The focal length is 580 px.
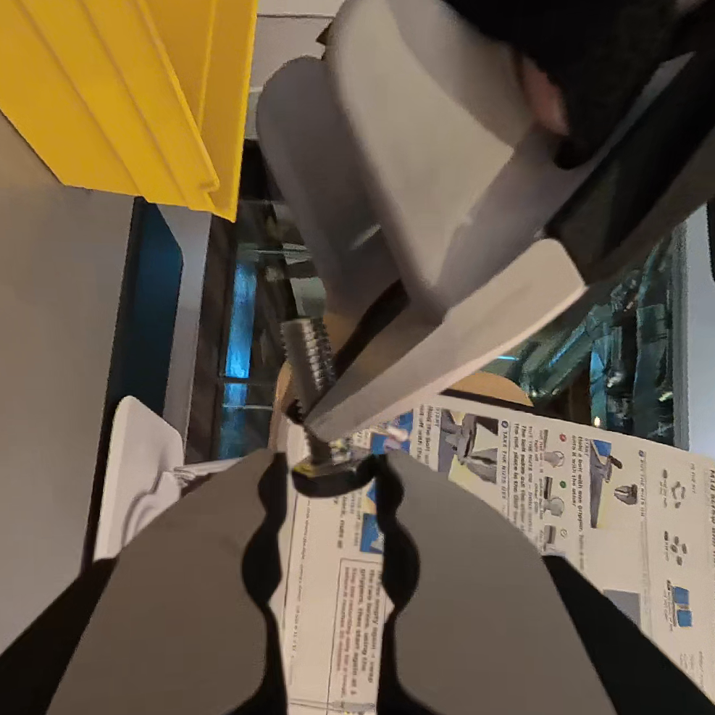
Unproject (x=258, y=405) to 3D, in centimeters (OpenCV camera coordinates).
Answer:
(-77.2, 41.9, 449.7)

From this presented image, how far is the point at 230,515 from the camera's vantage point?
0.331ft

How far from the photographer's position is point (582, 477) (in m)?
0.506

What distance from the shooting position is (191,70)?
39.7 cm

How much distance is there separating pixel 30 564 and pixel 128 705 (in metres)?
0.316

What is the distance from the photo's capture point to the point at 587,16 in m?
0.101

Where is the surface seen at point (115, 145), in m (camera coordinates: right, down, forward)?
(-0.122, -0.099, 0.320)

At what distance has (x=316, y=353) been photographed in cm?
12.1

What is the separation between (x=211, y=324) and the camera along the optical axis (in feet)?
11.345

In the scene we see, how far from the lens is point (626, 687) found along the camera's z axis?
0.219 ft

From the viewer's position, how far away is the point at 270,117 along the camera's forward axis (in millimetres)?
135

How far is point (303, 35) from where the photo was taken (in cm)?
340.0

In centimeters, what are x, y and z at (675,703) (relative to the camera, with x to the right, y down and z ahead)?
(3.9, 4.3, 6.5)
